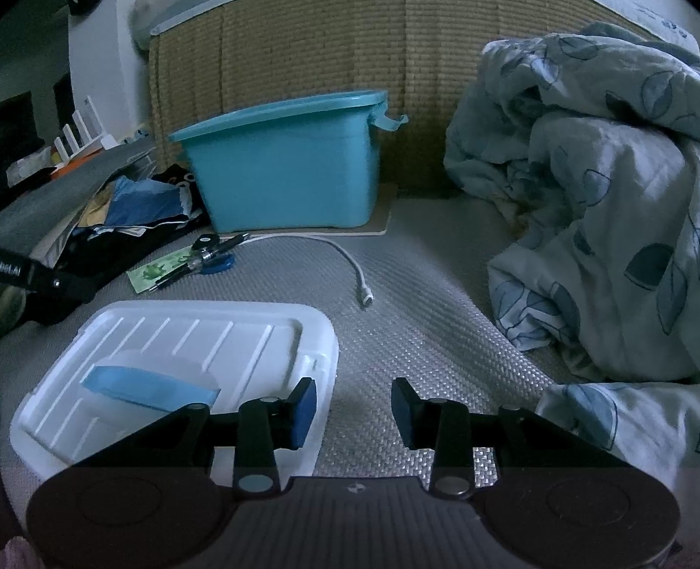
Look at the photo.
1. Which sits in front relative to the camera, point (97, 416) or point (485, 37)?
Point (97, 416).
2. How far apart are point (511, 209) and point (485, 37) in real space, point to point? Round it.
0.33 m.
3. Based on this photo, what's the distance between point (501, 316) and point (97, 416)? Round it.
0.29 m.
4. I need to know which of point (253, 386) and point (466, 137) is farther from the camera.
Point (466, 137).
